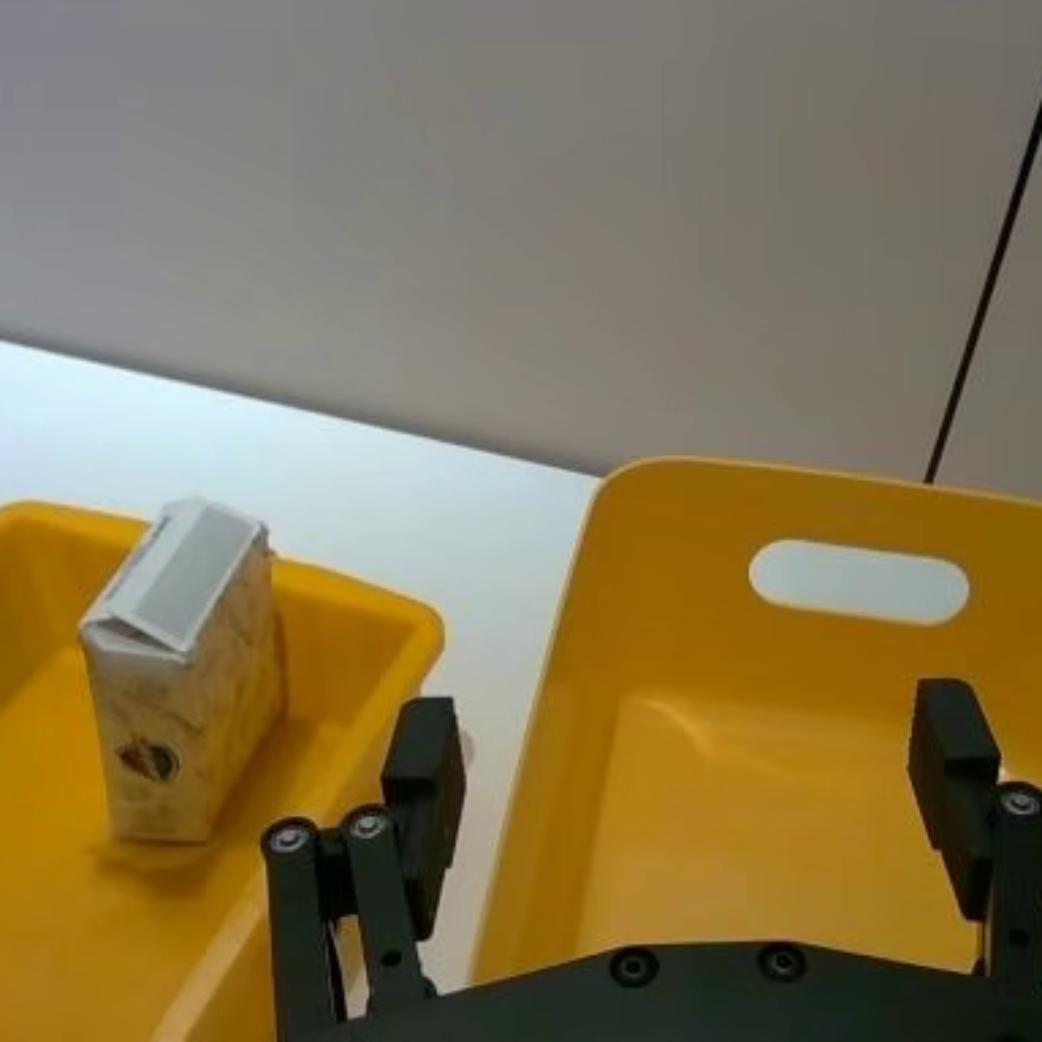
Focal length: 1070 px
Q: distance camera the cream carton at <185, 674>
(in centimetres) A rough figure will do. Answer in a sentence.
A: Looking through the camera, the cream carton at <185, 674> is about 31 cm away.
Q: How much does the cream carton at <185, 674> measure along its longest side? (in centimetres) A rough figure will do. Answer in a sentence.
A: At its longest, the cream carton at <185, 674> measures roughly 12 cm.
